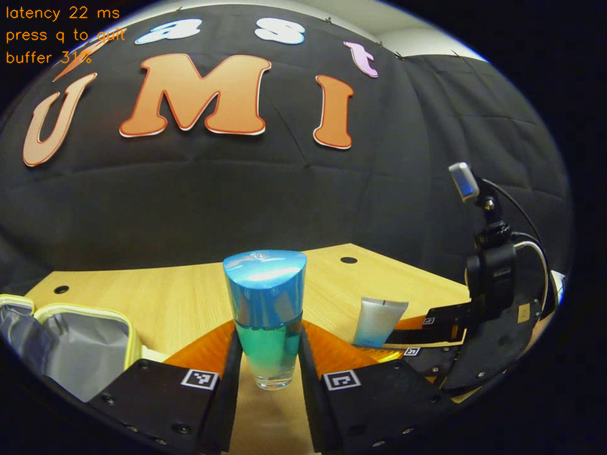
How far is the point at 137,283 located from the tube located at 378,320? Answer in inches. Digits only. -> 20.2
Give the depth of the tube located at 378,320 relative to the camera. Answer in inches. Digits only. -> 7.8
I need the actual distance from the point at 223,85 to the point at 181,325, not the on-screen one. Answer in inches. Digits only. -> 25.4
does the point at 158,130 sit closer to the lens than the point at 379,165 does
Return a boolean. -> True
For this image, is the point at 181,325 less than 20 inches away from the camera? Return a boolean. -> True
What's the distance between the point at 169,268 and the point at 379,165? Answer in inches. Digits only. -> 33.8
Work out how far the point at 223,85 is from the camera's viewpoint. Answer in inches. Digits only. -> 15.1
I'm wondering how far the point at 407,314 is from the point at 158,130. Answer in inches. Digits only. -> 28.6
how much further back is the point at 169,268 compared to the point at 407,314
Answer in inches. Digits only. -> 5.6
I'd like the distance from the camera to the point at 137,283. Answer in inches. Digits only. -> 13.9
